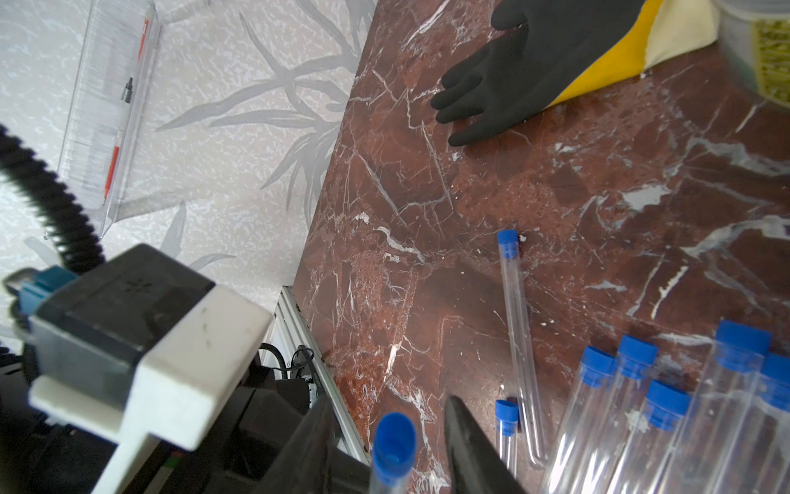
Prompt: How far must the arm move sideways so the gripper is aligned with the blue stopper at (x=396, y=436)?
Response: right: 0.3 cm

Prompt: How far must the arm move sideways so the gripper is aligned with the black glove at (x=511, y=79)?
(A) right: 10.8 cm (B) left: 10.8 cm
Response: (A)

Prompt: In the hand cam, gripper up or down to aim squarely at the black glove at (x=511, y=79)?
(A) up (B) down
Response: (A)

Prompt: By how much should the gripper move forward to bring its tips level with the black glove at (x=511, y=79)?
(A) 36.6 cm (B) 21.8 cm
Response: (B)

Prompt: Up or down from the gripper's aim in the wrist cam: how far to the blue stopper at (x=396, y=436)?
Response: down: 0.9 cm

